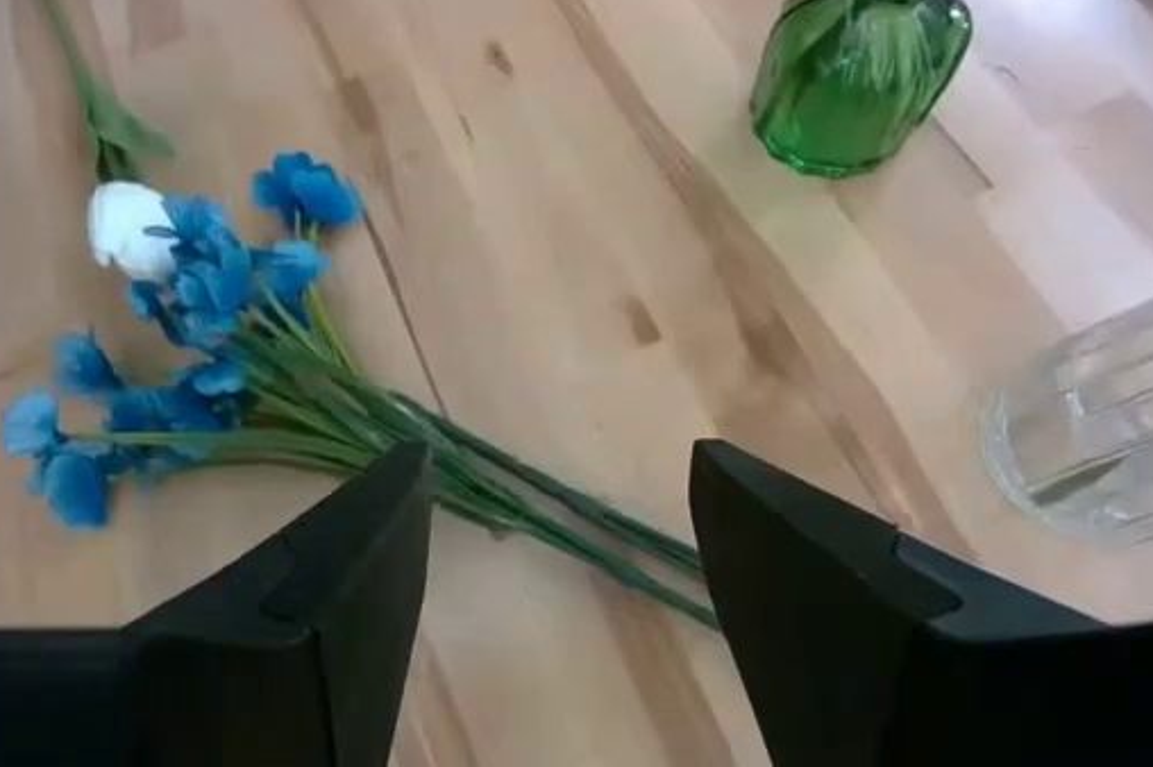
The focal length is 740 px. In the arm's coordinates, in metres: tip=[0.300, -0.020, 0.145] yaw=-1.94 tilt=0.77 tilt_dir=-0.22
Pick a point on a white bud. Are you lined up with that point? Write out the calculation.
White bud: pixel (128, 203)
Where the gripper would land if lowered straight down: (605, 581)
Gap right in the image ~ -0.182 m
Gap up in the image ~ 0.144 m
Image right, in the arm's axes = (cos(yaw), sin(yaw)) = (cos(-1.94), sin(-1.94)) = (-0.361, -0.933)
Image up, in the arm's axes = (-sin(yaw), cos(yaw)) = (0.933, -0.361)
Move = gap right * image right + gap up * image up = -0.182 * (-0.361, -0.933) + 0.144 * (0.933, -0.361) = (0.200, 0.118) m
Target = tip + move = (0.300, -0.020) + (0.200, 0.118) = (0.500, 0.098) m
Length of the move = sqrt(0.200**2 + 0.118**2) = 0.232 m
Lined up (within 0.02 m)? 0.232 >= 0.02, so no
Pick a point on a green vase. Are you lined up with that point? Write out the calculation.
Green vase: pixel (872, 30)
Where the gripper would land if lowered straight down: (605, 581)
Gap right in the image ~ 0.098 m
Gap up in the image ~ 0.169 m
Image right, in the arm's axes = (cos(yaw), sin(yaw)) = (cos(-1.94), sin(-1.94)) = (-0.361, -0.933)
Image up, in the arm's axes = (-sin(yaw), cos(yaw)) = (0.933, -0.361)
Move = gap right * image right + gap up * image up = 0.098 * (-0.361, -0.933) + 0.169 * (0.933, -0.361) = (0.122, -0.152) m
Target = tip + move = (0.300, -0.020) + (0.122, -0.152) = (0.422, -0.172) m
Length of the move = sqrt(0.122**2 + (-0.152)**2) = 0.195 m
Lined up (within 0.02 m)? 0.195 >= 0.02, so no
